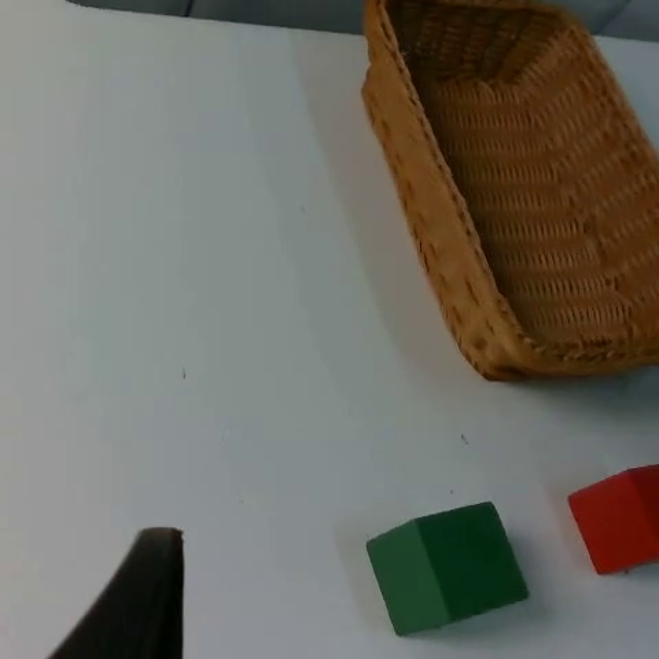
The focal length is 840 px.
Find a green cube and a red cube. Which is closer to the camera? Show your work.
Green cube: pixel (446, 569), depth ≈ 40.1 cm
Red cube: pixel (614, 511), depth ≈ 47.6 cm
Depths: 40.1 < 47.6
Answer: green cube
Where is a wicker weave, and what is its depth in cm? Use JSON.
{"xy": [519, 154], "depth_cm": 64.8}
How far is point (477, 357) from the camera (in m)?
0.515
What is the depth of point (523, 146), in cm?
65.4
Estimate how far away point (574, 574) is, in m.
0.486
